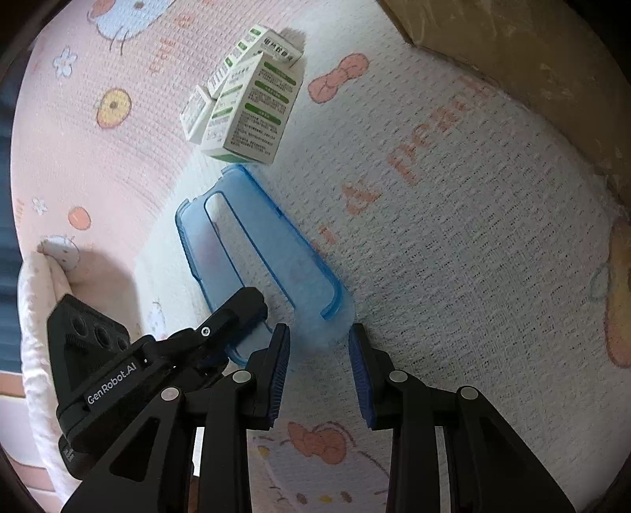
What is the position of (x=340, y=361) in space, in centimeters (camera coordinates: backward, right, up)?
(-13.5, 1.4, -5.7)

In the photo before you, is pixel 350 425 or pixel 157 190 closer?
pixel 350 425

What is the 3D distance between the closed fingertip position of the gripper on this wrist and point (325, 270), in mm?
36

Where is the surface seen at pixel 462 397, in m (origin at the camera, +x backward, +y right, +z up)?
(-0.064, 0.050, -0.046)

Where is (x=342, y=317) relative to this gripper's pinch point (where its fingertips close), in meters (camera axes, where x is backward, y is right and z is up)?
(-0.005, 0.013, 0.006)

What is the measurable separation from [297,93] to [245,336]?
0.673ft

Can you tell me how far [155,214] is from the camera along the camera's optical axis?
354 millimetres

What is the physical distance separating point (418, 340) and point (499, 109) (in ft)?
0.446

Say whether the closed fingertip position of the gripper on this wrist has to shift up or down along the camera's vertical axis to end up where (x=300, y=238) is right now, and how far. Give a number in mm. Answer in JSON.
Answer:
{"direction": "up", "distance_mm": 53}

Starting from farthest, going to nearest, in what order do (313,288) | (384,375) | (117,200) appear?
(117,200) > (313,288) > (384,375)

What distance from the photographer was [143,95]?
205mm

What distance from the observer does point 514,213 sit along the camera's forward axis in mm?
85

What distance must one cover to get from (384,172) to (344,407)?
14.4 cm

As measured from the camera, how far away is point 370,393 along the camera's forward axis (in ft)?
0.246

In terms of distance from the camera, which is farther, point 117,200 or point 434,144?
point 117,200

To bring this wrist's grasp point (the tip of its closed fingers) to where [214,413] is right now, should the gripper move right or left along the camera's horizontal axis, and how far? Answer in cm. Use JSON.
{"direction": "left", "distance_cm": 3.3}

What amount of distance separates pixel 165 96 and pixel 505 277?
0.393 metres

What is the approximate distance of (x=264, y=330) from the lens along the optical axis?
0.164 metres

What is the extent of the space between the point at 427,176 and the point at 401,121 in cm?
4.2

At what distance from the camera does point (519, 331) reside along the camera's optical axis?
80 mm

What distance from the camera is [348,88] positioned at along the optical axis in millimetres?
148

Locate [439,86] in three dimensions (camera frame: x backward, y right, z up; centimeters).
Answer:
(-10.7, 7.6, 11.1)

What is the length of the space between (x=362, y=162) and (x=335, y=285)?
0.076 meters

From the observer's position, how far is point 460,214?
0.103 m

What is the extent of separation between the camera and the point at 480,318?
93mm

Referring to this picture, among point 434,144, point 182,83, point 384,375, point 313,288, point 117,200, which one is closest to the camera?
point 384,375
